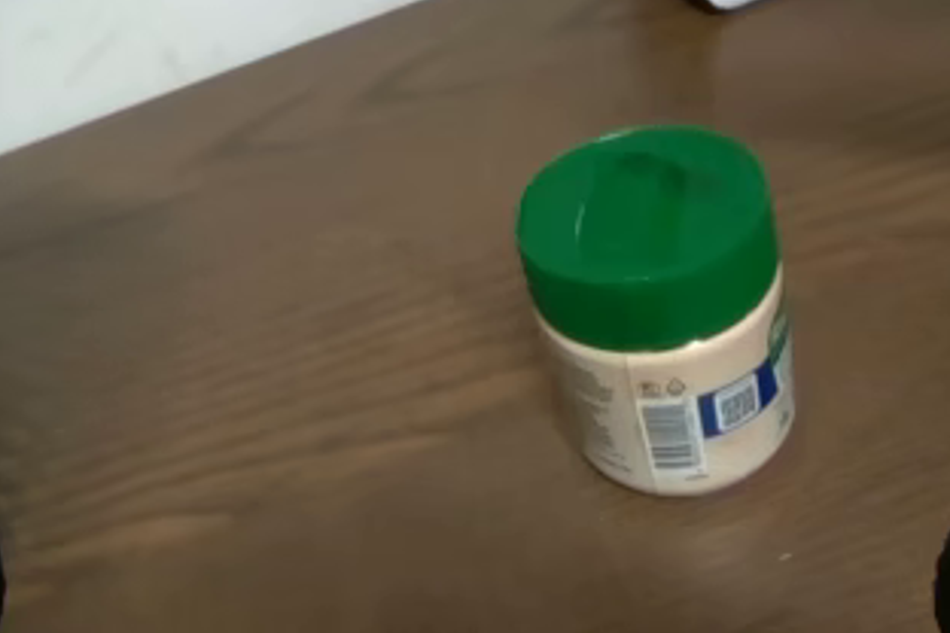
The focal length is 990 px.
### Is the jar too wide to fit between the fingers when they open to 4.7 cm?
Yes

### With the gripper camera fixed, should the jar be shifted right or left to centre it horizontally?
Left

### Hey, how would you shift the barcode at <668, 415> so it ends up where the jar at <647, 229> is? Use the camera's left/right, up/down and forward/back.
0.7 cm to the left, 4.8 cm up, 0.9 cm back

